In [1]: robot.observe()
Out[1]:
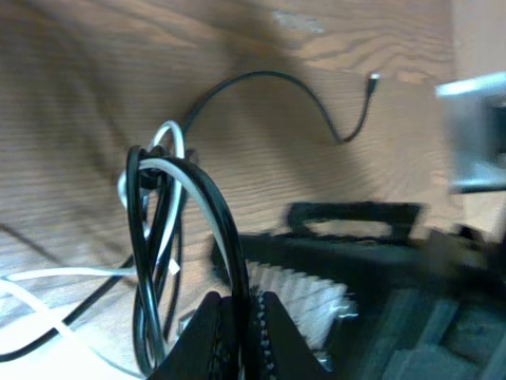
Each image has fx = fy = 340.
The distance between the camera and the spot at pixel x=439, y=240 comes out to 13.2cm.
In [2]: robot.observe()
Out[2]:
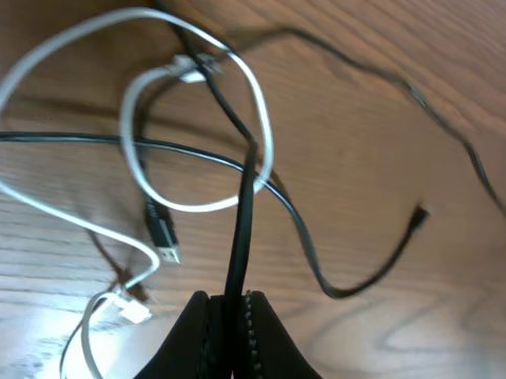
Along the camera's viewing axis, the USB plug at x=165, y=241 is 21.3cm out.
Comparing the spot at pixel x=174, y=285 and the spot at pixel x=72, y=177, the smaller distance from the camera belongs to the spot at pixel x=72, y=177.
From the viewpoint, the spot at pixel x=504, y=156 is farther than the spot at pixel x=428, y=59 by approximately 9.2cm.
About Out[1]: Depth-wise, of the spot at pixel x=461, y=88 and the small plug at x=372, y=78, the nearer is the spot at pixel x=461, y=88.
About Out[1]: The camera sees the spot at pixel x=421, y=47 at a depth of 61.2cm.
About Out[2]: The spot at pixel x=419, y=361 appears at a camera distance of 38.4cm.
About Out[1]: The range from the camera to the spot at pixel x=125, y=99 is 24.2cm.
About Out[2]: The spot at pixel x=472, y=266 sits 40.7cm from the camera.
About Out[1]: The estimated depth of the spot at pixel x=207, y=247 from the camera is 29.0cm.
